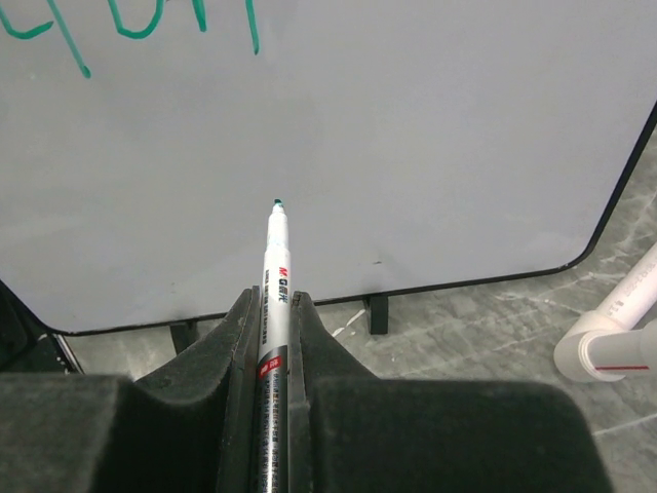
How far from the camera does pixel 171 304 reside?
32.5cm

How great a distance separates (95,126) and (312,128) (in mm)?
111

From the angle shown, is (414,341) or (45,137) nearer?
(45,137)

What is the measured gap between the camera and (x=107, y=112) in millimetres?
212

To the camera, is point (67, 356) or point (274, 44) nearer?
point (274, 44)

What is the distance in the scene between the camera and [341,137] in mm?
239

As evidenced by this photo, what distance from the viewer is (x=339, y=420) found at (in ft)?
0.111

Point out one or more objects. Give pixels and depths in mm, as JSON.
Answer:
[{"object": "white marker", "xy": [275, 298], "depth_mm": 141}]

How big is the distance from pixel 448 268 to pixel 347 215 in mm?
102

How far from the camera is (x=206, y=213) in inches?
10.50

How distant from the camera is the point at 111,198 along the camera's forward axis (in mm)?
249

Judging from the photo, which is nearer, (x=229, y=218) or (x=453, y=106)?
(x=453, y=106)

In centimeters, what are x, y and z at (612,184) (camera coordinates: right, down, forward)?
(17.6, -3.9, 28.9)

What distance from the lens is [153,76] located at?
203 millimetres

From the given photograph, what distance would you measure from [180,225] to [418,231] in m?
0.155

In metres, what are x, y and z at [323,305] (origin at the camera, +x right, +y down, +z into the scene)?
(-0.004, 0.048, 0.366)

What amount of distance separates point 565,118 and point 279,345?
0.690 ft

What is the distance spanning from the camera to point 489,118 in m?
0.243
